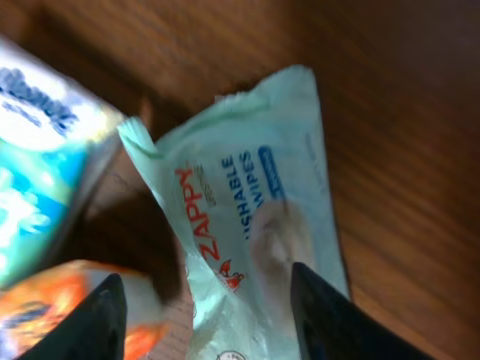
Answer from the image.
[request] If this photo were flipped upside down, would the pale green Zappy wipes pack at <251, 211> appear below the orange packet at <32, 320>?
[reply] yes
[request] Measuring distance in pixels from the image's bottom edge, which of the pale green Zappy wipes pack at <251, 211> or the orange packet at <32, 320> is farther?
[reply] the pale green Zappy wipes pack
[request] Which of the two gets the smaller horizontal pixel coordinate, the pale green Zappy wipes pack at <251, 211> or the orange packet at <32, 320>?
[reply] the orange packet
[request] For a narrow frame that holds only half the photo, right or left, which half should go in so the orange packet at <32, 320> is included?
[reply] left
